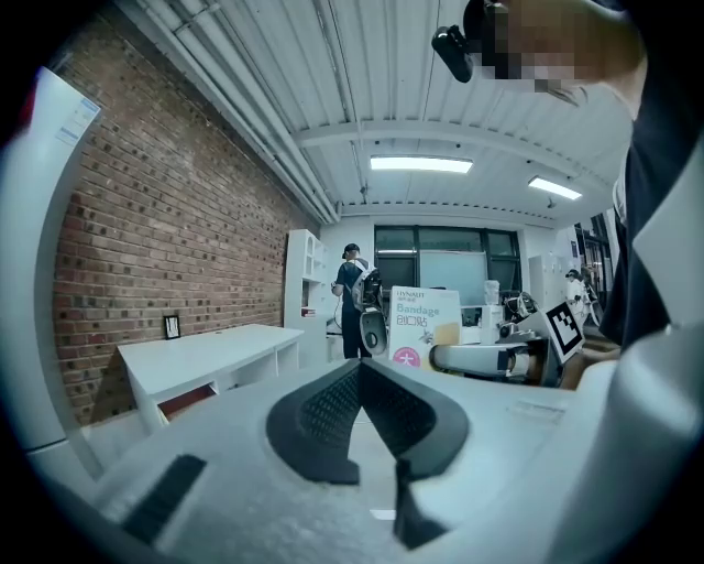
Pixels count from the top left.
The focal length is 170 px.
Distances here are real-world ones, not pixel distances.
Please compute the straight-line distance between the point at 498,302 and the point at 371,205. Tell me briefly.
Straight line: 3.33 m.
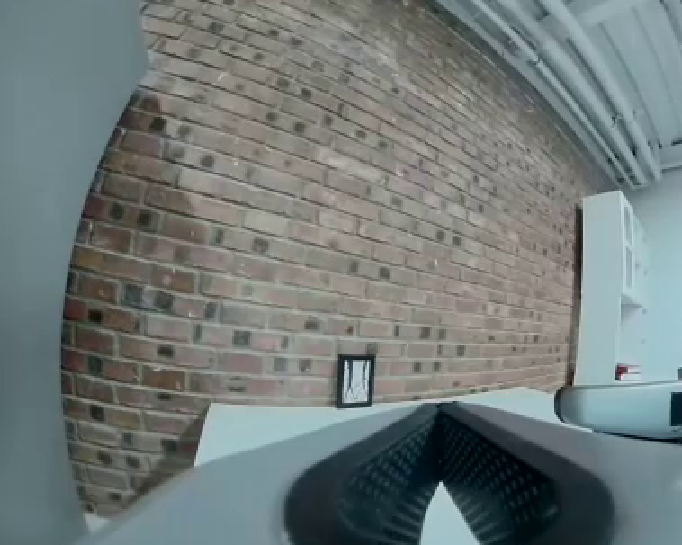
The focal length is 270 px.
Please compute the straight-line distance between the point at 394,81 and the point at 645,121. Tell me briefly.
Straight line: 2.52 m.
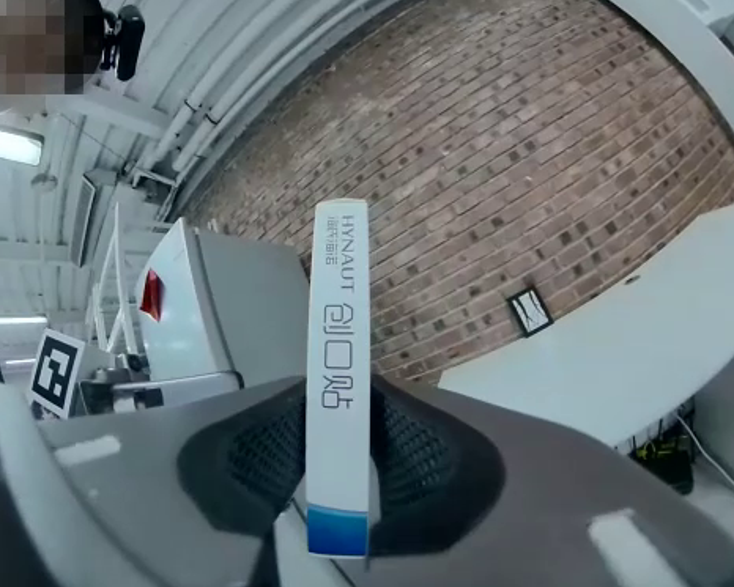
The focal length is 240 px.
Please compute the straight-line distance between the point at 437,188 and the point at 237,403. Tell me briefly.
Straight line: 0.97 m.
